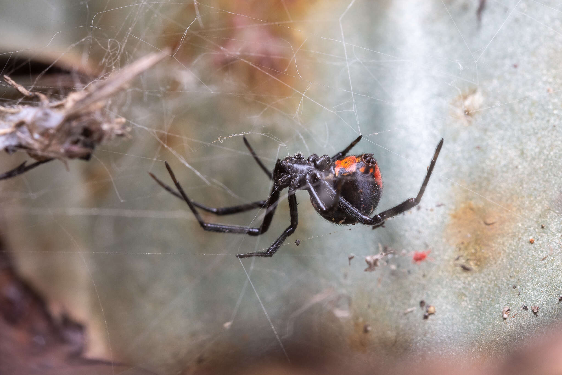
Where along the depth axis is the black widow spider, counting from the camera? No need to be exact.

about 0.05 meters

real length of the black widow spider? No need to be exact.

about 0.04 meters

